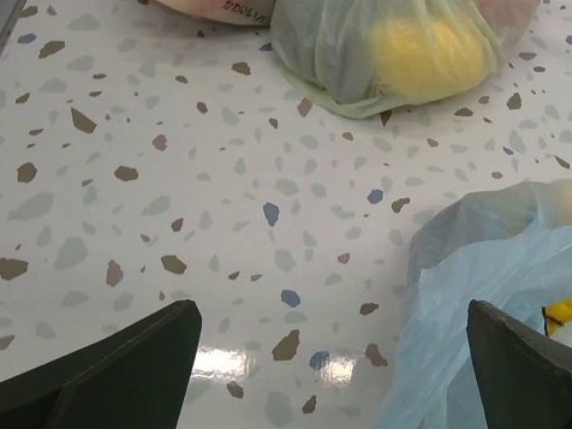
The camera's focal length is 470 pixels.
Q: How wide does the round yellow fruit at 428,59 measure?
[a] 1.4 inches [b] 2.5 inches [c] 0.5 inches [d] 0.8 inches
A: b
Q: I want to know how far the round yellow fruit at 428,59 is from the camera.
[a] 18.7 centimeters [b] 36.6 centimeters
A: b
